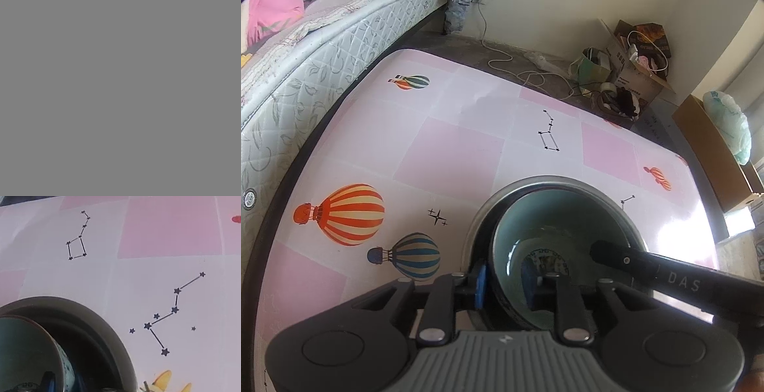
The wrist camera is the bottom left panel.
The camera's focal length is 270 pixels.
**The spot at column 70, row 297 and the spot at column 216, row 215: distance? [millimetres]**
~168 mm

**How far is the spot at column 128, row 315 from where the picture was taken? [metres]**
It's roughly 0.217 m from the lens.

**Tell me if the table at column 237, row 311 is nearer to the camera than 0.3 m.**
Yes

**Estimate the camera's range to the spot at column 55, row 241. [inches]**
11.9 in.

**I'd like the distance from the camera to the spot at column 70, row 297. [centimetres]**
Around 24.5 cm.

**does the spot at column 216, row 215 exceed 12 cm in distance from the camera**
Yes

